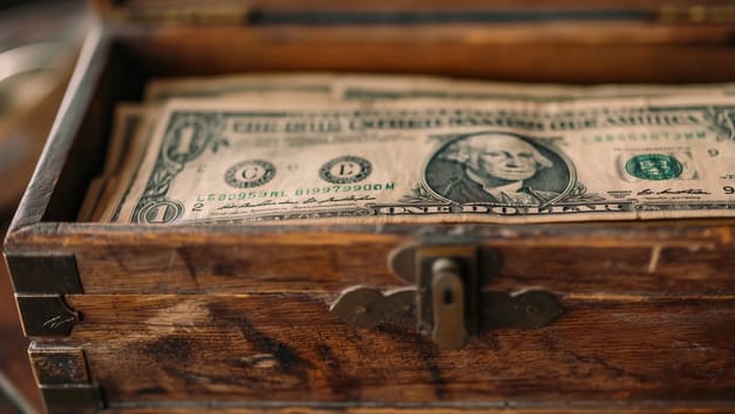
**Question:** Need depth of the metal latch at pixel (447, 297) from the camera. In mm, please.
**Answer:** about 295 mm

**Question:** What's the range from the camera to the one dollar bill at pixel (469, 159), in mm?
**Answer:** about 334 mm

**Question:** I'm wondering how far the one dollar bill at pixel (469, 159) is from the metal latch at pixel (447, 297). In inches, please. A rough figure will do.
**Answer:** about 2 in

